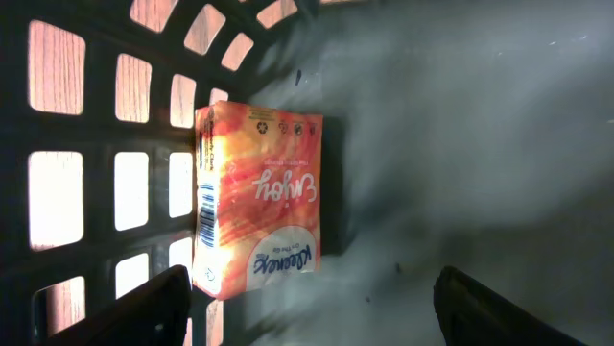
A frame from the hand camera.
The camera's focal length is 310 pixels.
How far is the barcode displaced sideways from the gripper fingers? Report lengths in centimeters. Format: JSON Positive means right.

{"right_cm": -3.7}

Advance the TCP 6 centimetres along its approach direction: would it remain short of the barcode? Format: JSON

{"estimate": false}

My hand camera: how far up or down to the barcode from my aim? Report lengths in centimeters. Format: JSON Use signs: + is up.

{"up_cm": 0.3}

